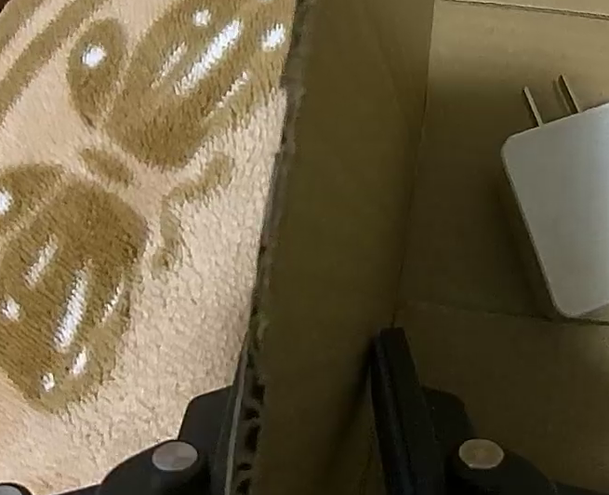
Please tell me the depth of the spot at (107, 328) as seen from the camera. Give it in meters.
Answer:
Roughly 0.199 m.
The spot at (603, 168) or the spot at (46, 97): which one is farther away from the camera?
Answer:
The spot at (46, 97).
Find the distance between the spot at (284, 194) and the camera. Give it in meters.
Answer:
Roughly 0.070 m.
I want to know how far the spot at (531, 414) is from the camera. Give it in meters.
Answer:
Roughly 0.148 m.
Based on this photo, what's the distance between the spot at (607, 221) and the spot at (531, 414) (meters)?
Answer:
Roughly 0.057 m.
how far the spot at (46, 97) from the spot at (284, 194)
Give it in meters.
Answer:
Roughly 0.210 m.
